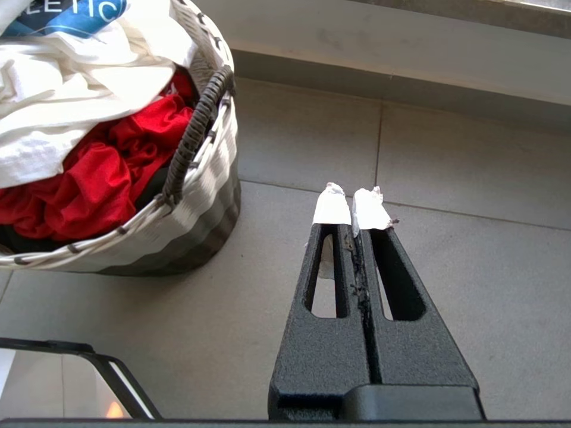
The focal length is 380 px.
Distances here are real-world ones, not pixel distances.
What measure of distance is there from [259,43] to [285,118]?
149 millimetres

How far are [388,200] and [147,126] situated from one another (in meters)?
0.48

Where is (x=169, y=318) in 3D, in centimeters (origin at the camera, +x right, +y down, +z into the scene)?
(-19.0, 17.3, 65.4)

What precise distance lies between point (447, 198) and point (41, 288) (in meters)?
0.72

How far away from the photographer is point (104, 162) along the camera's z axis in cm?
35.9

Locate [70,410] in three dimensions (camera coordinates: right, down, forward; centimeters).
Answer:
(-19.8, 18.2, 37.2)

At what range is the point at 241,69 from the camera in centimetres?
80.1

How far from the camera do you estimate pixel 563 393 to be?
586 millimetres

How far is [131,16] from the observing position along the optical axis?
0.38 m

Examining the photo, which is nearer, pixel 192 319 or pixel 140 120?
pixel 140 120

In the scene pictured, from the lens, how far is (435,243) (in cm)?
68.4

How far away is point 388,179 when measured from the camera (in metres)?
0.74

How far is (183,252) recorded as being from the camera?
552 mm

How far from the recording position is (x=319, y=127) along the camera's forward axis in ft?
2.56

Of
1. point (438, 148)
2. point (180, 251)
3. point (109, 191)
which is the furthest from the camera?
point (438, 148)

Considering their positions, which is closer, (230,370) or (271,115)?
(230,370)

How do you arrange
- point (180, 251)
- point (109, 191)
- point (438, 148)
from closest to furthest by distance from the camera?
1. point (109, 191)
2. point (180, 251)
3. point (438, 148)

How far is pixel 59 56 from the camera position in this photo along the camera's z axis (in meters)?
0.35

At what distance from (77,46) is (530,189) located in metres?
0.76

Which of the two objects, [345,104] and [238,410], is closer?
[238,410]

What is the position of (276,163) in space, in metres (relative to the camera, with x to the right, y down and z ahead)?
(-0.015, -0.098, 0.759)

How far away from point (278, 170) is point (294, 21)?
0.27 m

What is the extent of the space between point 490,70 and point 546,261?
1.207ft
